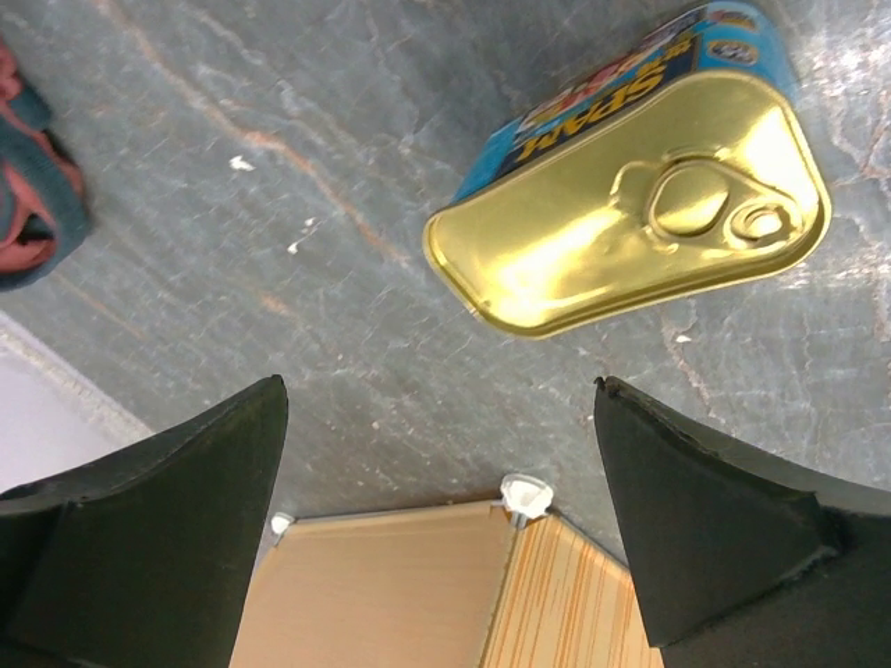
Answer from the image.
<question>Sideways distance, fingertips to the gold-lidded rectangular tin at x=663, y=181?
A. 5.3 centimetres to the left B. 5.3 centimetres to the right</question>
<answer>B</answer>
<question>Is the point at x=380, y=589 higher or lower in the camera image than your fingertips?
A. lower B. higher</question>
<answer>A</answer>
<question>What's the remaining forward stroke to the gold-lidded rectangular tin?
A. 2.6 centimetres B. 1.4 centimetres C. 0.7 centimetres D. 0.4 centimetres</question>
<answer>A</answer>
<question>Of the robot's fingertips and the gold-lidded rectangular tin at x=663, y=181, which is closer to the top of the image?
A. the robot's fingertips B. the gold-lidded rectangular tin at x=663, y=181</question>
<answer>B</answer>
